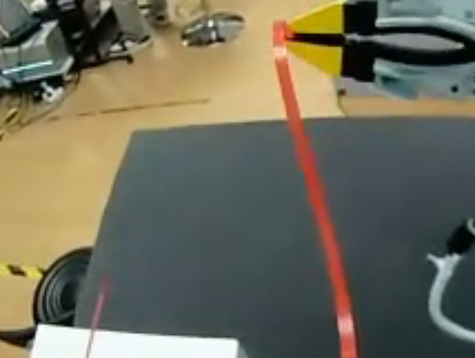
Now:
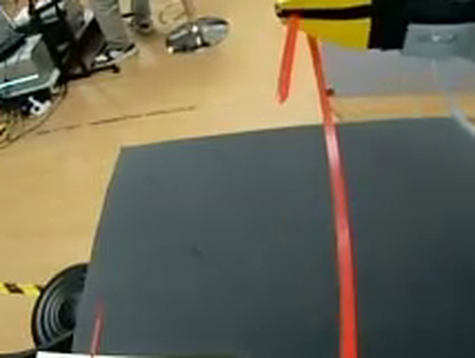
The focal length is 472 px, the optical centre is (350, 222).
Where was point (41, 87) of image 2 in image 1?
[54, 74]
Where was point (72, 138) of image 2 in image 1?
[83, 125]
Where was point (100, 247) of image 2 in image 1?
[106, 233]
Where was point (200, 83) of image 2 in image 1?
[214, 77]
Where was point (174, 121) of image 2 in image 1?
[186, 113]
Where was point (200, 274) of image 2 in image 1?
[206, 257]
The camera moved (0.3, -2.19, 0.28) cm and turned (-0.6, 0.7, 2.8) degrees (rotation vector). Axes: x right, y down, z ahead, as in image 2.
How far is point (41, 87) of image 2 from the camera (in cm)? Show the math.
Match in image 1: (54, 74)
Lens distortion: too large to triangulate
Depth by eye ≈ 214.0 cm
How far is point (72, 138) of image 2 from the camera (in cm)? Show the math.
Match in image 1: (83, 125)
Lens distortion: too large to triangulate
Depth by eye ≈ 201.5 cm
